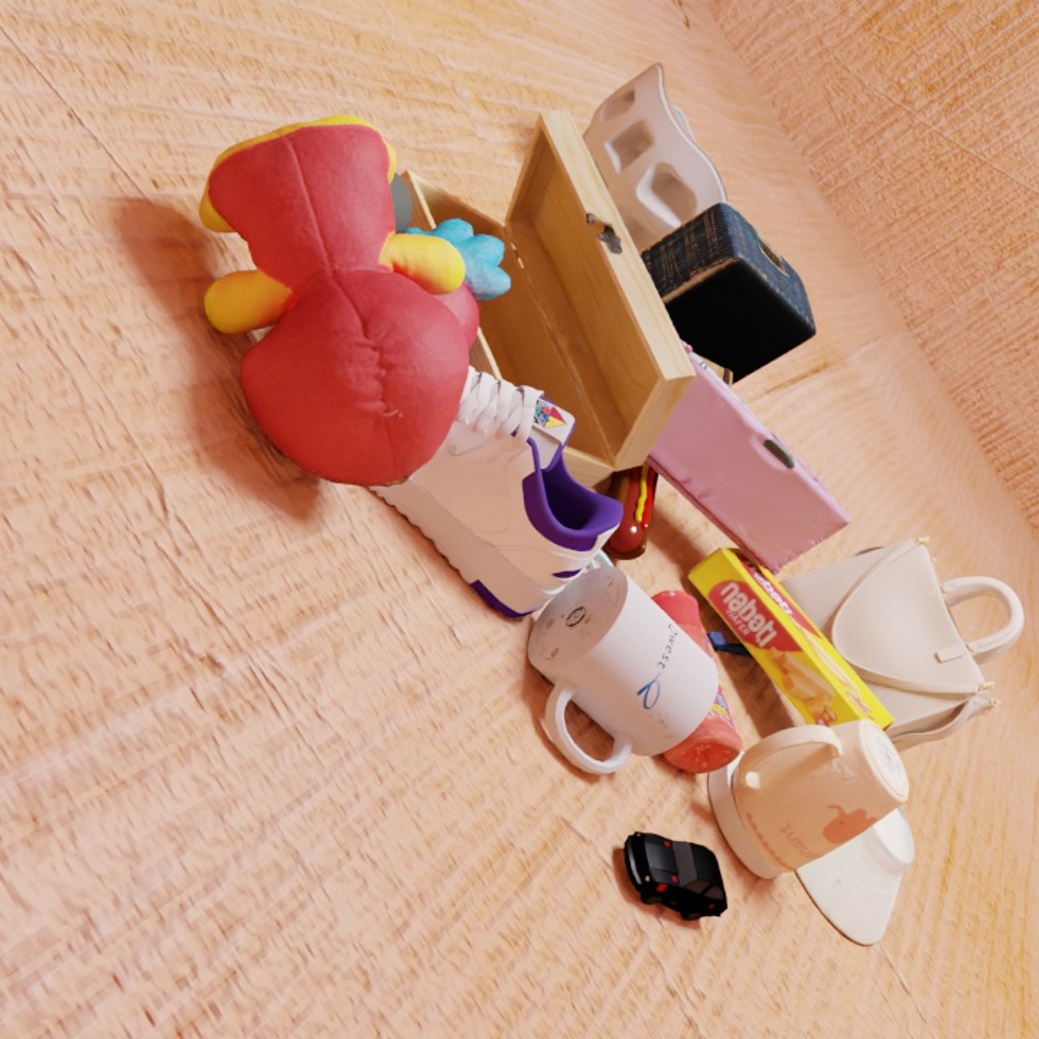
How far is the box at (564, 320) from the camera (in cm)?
99.1
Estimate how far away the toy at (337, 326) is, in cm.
74.0
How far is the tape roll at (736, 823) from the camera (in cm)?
98.4
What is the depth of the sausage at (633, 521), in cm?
107.8
